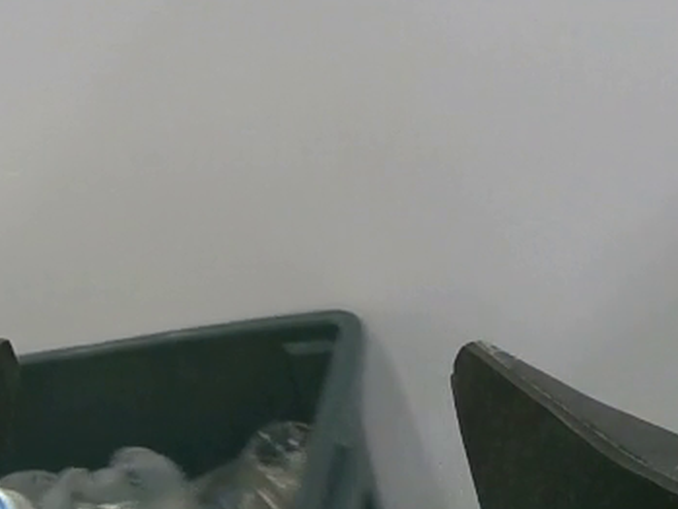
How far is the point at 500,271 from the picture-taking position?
385mm

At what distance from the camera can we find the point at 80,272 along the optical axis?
43.2 centimetres

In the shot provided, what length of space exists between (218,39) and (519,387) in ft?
0.92

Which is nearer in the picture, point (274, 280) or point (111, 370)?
point (274, 280)

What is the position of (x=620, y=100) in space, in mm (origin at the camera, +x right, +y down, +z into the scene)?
(118, -65, 341)

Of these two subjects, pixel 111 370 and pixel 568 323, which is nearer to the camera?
pixel 568 323

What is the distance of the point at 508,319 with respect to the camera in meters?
0.40

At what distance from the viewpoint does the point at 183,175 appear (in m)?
0.39

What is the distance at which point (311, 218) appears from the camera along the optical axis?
0.39 meters

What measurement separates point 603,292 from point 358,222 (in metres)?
0.12

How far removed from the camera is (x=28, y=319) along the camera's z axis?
1.491ft

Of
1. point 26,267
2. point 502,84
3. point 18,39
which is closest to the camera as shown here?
point 502,84

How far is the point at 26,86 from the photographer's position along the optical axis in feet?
1.26

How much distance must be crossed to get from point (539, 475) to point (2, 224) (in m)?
0.39

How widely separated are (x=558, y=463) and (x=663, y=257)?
287mm

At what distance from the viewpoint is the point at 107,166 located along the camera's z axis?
0.40 meters

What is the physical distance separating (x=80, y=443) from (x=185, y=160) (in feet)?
0.68

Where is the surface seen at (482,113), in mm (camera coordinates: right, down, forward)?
(63, -63, 353)

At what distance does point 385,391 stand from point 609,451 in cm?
33.8

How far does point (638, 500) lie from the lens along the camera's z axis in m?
0.09

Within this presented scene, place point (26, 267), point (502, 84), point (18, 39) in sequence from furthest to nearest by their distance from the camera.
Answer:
point (26, 267) > point (18, 39) > point (502, 84)

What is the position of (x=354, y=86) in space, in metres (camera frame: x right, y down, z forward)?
(0.006, -0.077, 0.357)

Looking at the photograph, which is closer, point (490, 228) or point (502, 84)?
point (502, 84)
